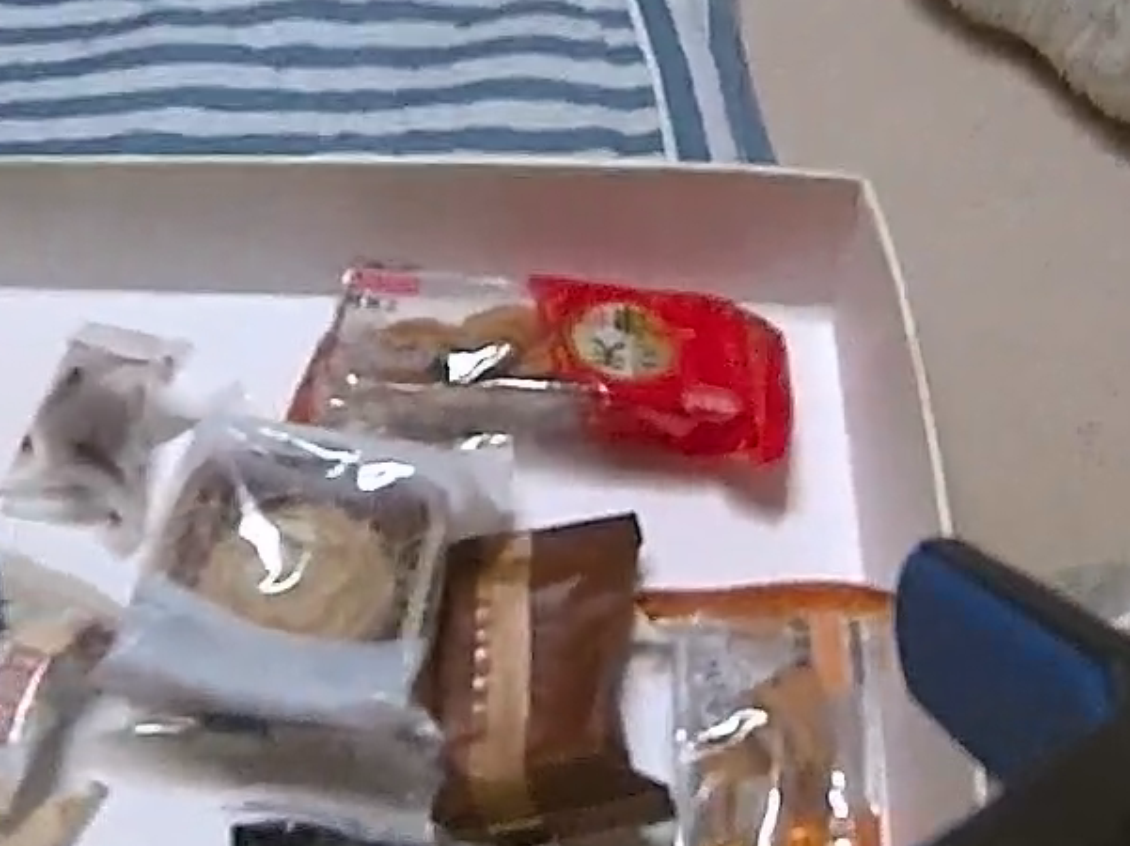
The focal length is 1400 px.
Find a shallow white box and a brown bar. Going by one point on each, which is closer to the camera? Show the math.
Shallow white box: pixel (337, 187), depth ≈ 40.0 cm
Brown bar: pixel (540, 689), depth ≈ 30.6 cm
Compare the depths: 30.6 < 40.0
Closer: brown bar
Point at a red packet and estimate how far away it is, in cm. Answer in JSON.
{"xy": [587, 363], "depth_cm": 36.1}
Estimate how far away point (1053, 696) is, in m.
0.094
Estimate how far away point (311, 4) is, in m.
0.510
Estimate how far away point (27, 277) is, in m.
0.428
